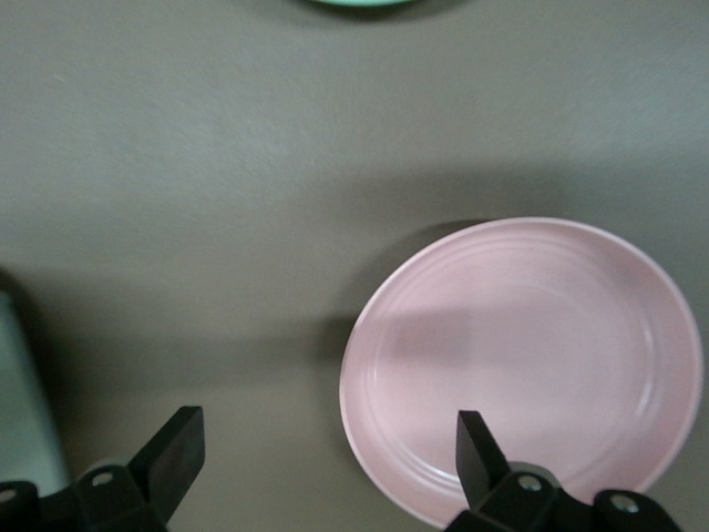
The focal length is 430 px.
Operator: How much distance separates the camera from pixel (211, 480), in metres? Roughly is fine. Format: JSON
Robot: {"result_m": 0.29}
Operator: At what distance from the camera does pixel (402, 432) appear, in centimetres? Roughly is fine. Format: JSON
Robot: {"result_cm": 27}
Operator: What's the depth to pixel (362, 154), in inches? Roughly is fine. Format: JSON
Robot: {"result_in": 9}
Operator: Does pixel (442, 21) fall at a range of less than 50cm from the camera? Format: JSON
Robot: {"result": true}
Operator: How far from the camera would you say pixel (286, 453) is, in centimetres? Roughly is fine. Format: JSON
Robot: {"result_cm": 28}
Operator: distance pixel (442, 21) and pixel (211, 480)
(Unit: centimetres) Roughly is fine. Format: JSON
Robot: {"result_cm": 31}
